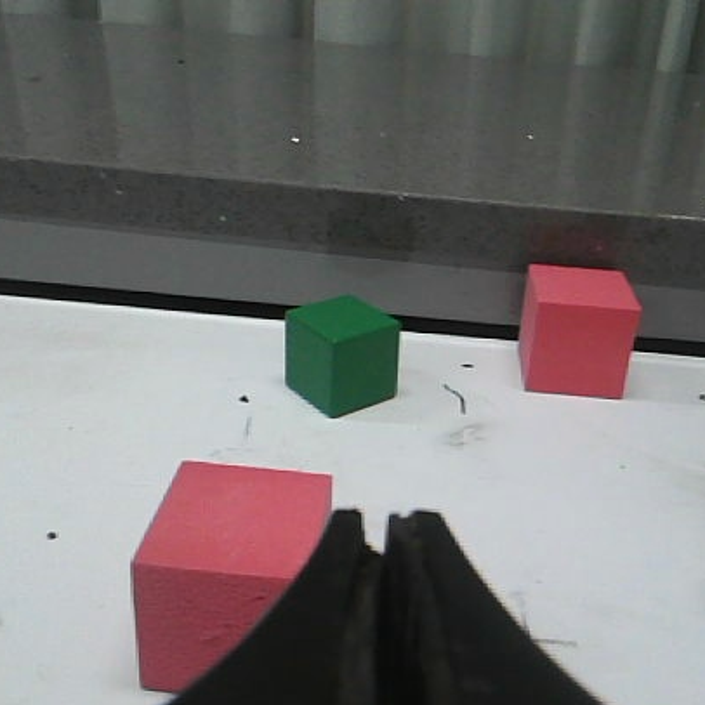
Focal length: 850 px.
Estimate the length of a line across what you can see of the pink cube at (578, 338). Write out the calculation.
True size: about 8.1 cm
Edges: (574, 392), (584, 268)
Size in pixels = sqrt((584 - 574)^2 + (392 - 268)^2) = 124 px
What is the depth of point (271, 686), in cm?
7.3
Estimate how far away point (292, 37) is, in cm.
113.3
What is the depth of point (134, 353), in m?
0.529
